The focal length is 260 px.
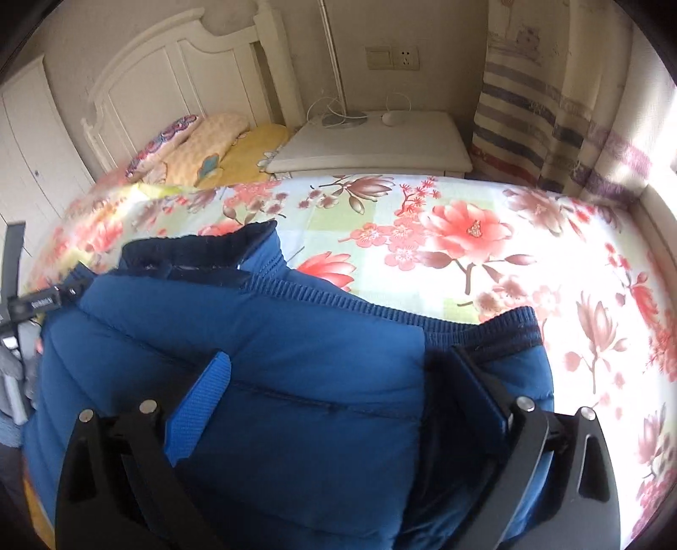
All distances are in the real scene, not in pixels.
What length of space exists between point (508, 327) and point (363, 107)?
975mm

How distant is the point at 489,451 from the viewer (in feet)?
0.200

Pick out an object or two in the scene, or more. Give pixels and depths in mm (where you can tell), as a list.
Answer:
- white nightstand (381,140): 647 mm
- striped curtain (550,105)
- white headboard (177,63)
- jacket (262,346): 112 mm
- sheet (486,236): 198 mm

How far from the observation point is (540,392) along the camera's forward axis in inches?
3.07

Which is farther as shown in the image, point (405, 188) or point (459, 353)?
point (405, 188)

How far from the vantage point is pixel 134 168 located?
0.700 metres

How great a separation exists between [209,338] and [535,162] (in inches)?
28.73

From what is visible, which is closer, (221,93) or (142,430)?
(142,430)

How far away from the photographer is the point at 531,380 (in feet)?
0.270

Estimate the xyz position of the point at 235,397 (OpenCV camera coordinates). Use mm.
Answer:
(-45, 52, 101)

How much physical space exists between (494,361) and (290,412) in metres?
0.091

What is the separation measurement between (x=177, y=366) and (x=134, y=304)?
5.8cm

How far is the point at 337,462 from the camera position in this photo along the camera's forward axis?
0.083 metres

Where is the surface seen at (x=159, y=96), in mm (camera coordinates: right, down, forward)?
(-858, -883, 804)

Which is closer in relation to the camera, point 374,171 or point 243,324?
point 243,324

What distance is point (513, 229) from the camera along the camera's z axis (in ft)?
0.646

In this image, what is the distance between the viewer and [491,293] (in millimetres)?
166

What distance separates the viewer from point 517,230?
0.196 meters
